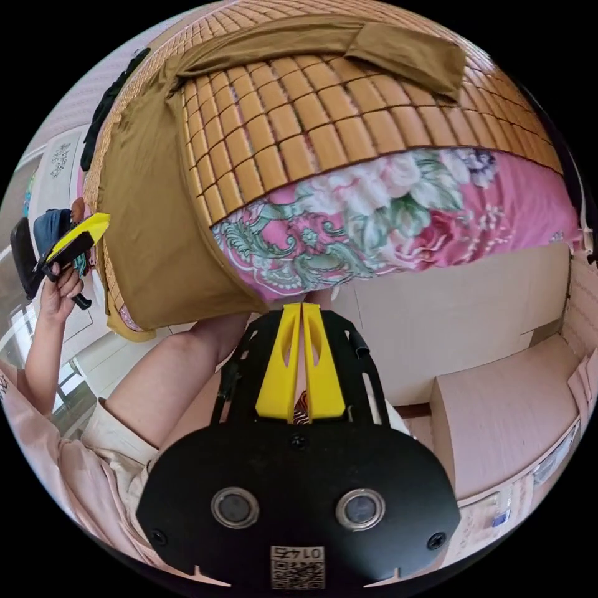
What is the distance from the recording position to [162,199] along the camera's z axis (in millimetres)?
156

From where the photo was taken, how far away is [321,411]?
0.189 ft
